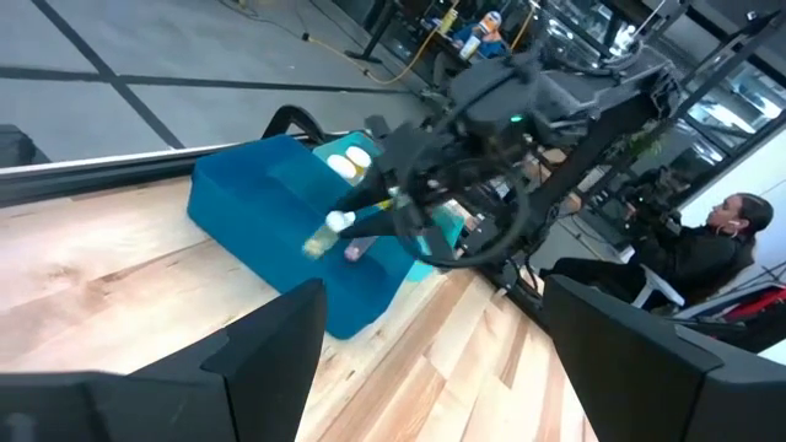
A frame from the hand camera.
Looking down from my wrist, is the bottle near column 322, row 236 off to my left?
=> yes
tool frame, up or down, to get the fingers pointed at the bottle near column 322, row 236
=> down
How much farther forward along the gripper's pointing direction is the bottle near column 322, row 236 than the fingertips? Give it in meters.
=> 0.317 meters
